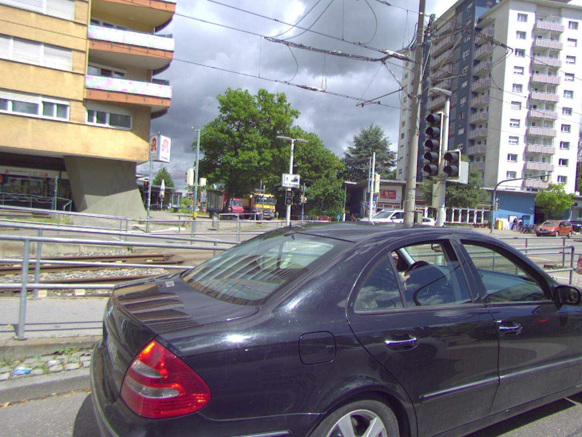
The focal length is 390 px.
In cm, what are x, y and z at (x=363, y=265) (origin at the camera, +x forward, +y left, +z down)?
(343, -64, 40)

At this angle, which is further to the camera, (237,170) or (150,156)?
(237,170)

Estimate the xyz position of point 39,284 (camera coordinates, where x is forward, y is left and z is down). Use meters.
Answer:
(7.44, 4.77, 1.20)

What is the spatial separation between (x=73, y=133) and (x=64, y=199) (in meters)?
5.60

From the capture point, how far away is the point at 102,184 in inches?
970

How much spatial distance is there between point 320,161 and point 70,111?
153 feet

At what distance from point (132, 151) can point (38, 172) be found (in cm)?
677

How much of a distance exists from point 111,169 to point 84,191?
2.07m

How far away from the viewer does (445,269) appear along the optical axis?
3.80 metres

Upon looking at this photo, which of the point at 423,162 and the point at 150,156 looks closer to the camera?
the point at 423,162

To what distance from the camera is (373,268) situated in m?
3.89

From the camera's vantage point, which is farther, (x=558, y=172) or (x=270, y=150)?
(x=558, y=172)

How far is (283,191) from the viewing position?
6564cm

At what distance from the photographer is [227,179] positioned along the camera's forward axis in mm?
32980

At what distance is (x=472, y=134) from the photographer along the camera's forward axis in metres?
69.6

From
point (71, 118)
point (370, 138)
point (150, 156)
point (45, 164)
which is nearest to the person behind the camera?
point (150, 156)

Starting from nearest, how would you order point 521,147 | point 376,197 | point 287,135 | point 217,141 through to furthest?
1. point 217,141
2. point 287,135
3. point 376,197
4. point 521,147

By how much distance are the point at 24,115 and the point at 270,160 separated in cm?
1735

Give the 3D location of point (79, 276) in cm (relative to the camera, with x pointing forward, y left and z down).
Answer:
(774, 418, 110)

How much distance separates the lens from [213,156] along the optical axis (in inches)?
1199

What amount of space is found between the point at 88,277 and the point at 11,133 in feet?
60.3

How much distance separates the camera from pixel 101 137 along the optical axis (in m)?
23.3

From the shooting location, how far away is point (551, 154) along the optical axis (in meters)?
66.5
